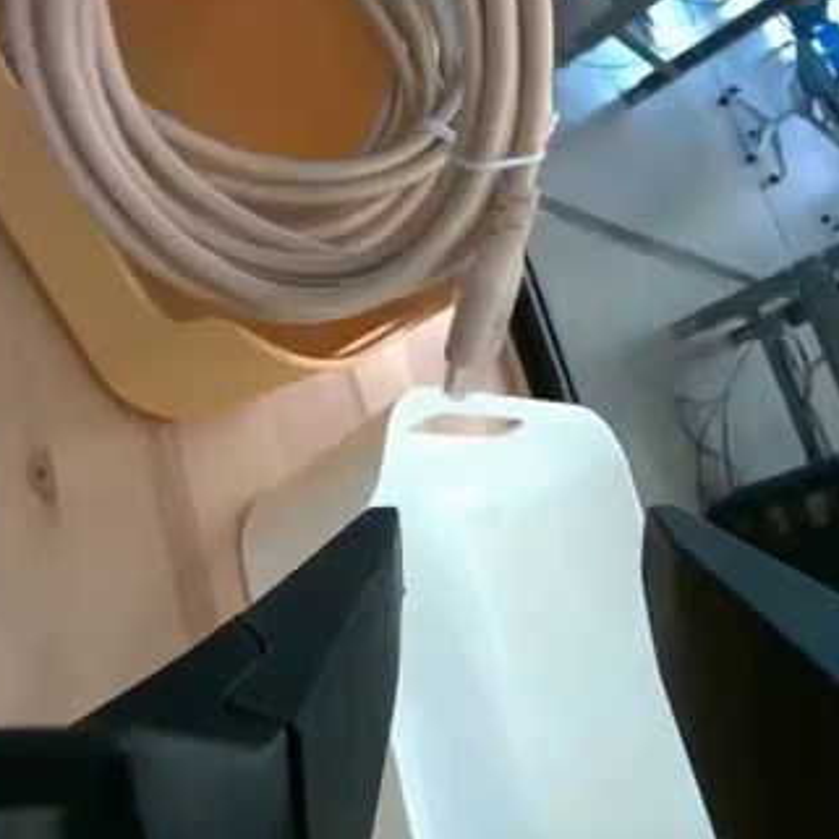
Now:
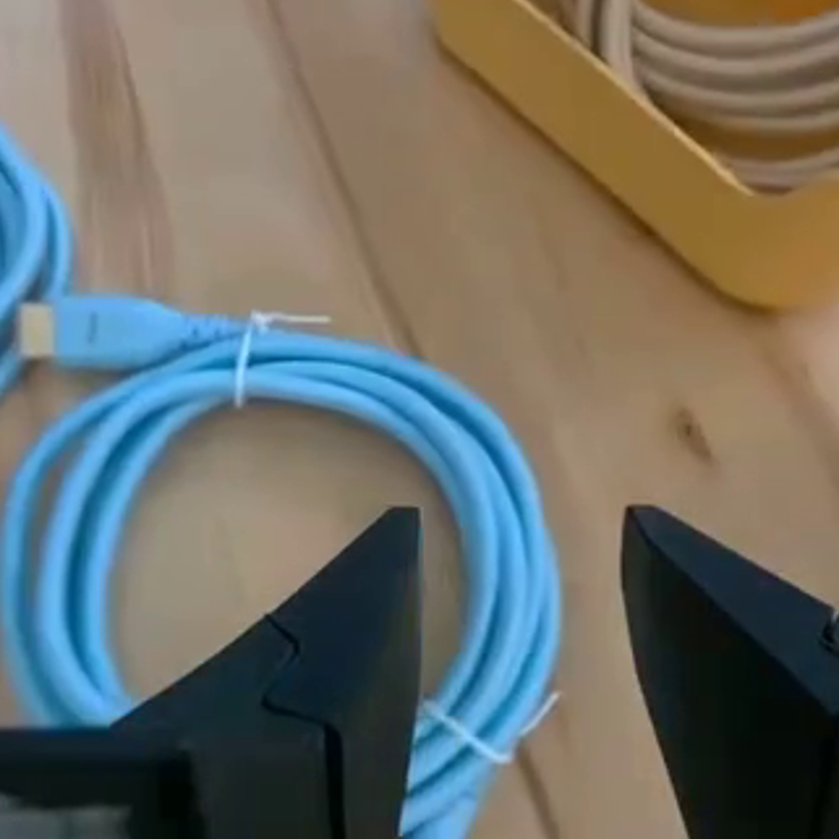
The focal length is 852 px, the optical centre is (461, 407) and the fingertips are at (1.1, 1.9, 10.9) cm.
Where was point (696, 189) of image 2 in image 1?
[105, 287]
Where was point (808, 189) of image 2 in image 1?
[203, 324]
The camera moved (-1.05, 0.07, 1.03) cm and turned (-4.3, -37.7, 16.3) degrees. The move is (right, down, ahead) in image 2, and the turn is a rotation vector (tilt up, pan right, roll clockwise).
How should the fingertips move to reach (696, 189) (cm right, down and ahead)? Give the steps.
In image 1: (105, 287)
Lens distortion: too large to triangulate
Depth ≈ 24.6 cm
Right of the camera = (x - centre x) * depth / focal length = (696 - 461) * 24.6 / 852 = 6.8 cm
Down from the camera = (y - centre y) * depth / focal length = (189 - 407) * 24.6 / 852 = -6.3 cm
Offset = (right, down, depth) - fingertips = (6.8, -6.3, 24.6) - (1.1, 1.9, 10.9) = (5.7, -8.2, 13.7) cm
Between the fingers? no
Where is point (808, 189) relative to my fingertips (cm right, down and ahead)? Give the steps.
In image 1: (203, 324)
Lens distortion: too large to triangulate
Depth ≈ 21.3 cm
Right of the camera = (x - centre x) * depth / focal length = (808 - 461) * 21.3 / 852 = 8.7 cm
Down from the camera = (y - centre y) * depth / focal length = (189 - 407) * 21.3 / 852 = -5.5 cm
Offset = (right, down, depth) - fingertips = (8.7, -5.5, 21.3) - (1.1, 1.9, 10.9) = (7.6, -7.4, 10.4) cm
Between the fingers? no
